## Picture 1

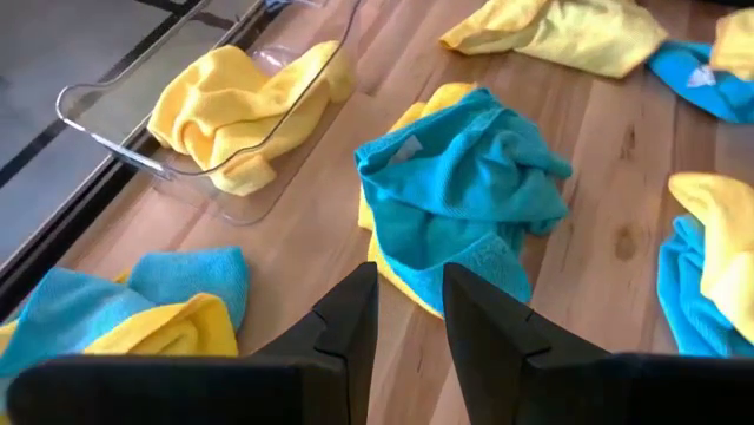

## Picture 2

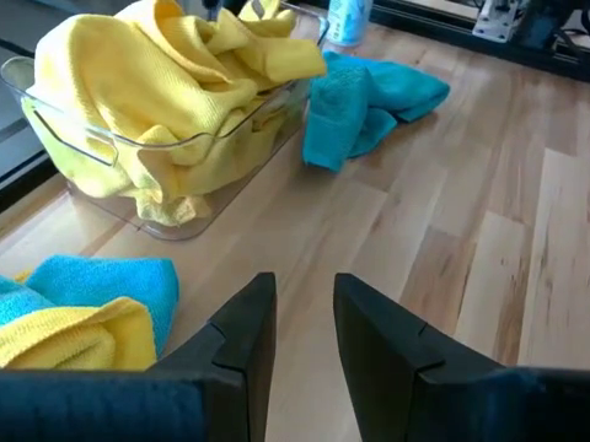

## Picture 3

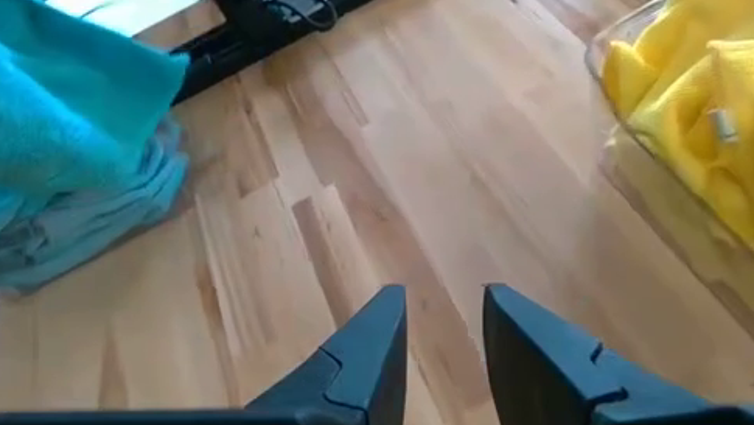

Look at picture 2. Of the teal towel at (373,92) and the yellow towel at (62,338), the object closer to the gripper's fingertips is the yellow towel.
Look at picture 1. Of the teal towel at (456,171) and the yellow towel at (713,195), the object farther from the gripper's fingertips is the yellow towel.
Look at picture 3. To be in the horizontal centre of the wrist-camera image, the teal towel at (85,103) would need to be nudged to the right.
